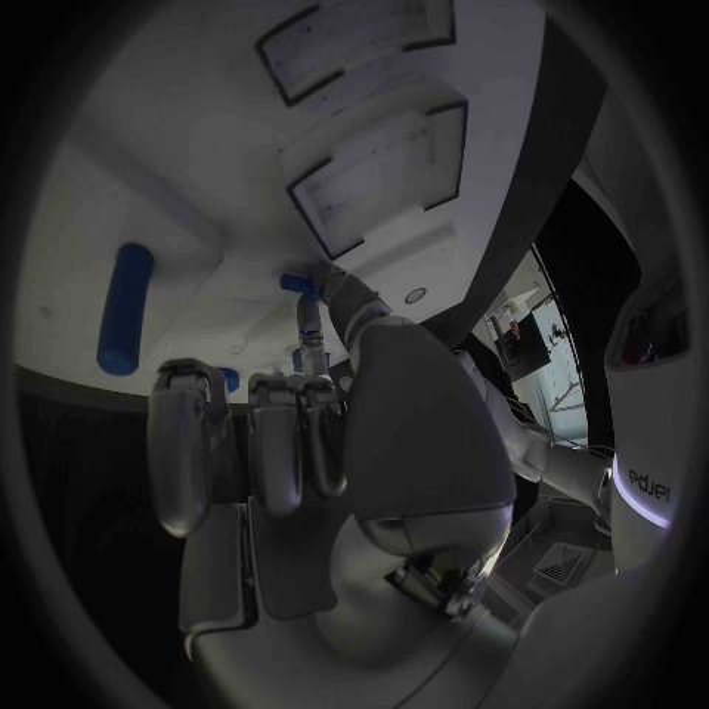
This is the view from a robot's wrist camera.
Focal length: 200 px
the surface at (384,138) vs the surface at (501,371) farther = the surface at (501,371)
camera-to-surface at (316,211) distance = 86 millimeters
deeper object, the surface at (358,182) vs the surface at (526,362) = the surface at (526,362)
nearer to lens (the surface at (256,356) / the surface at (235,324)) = the surface at (235,324)
